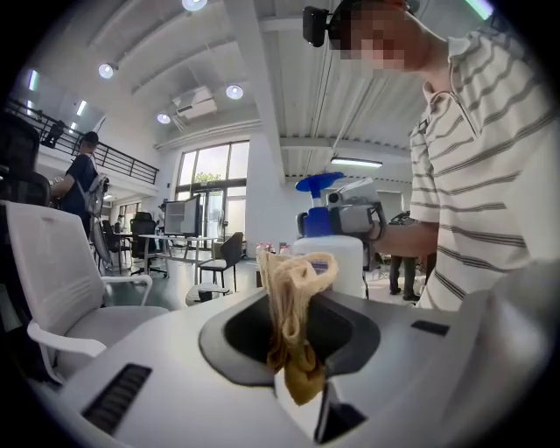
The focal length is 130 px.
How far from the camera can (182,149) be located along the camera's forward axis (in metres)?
4.478

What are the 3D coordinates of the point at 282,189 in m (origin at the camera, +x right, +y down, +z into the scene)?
(-0.001, -1.059, 4.121)

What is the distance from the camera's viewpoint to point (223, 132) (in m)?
4.353

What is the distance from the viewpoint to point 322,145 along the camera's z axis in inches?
87.21

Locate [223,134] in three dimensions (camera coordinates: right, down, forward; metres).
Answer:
(-2.328, -3.520, 4.433)

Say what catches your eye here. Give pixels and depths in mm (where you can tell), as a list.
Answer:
- dispenser [331, 241]: 97 mm
- white office chair [62, 281]
- tan cloth [293, 301]: 83 mm

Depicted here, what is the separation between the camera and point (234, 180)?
15.006ft

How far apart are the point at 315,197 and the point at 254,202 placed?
4.178 meters

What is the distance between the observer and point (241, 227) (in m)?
4.444

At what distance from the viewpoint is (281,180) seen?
12.855ft

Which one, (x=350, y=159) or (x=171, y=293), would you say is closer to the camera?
(x=171, y=293)

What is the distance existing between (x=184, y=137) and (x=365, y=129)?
6150 millimetres

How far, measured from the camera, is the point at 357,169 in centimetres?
318.0

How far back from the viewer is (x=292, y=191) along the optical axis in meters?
4.104

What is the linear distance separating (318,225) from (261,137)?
17.103ft

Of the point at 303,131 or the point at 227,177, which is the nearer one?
the point at 303,131

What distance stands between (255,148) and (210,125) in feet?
6.873

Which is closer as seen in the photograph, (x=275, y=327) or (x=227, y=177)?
(x=275, y=327)
